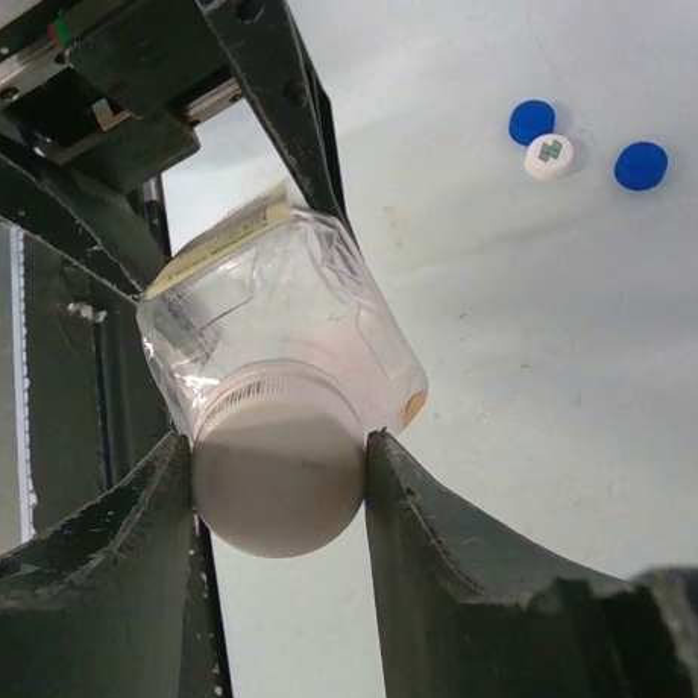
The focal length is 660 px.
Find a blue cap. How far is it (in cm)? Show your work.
Position in the image: (534, 113)
Opposite edges: (508, 132), (551, 109)
Apparent span = sqrt((551 - 508)^2 + (132 - 109)^2) = 49 px
Real span: about 3.2 cm
Distance = focal length * real span / apparent span = 660 * 3.2 / 49 = 43.1 cm
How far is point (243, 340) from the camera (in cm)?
17.9
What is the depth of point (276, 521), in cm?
13.8
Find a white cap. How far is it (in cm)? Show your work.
Position in the image: (279, 443)
Opposite edges: (278, 361), (278, 557)
Apparent span = 557 - 361 = 196 px
Real span: about 4.2 cm
Distance = focal length * real span / apparent span = 660 * 4.2 / 196 = 14.1 cm
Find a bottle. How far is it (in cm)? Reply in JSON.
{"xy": [289, 279], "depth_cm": 18.3}
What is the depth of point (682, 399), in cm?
38.0
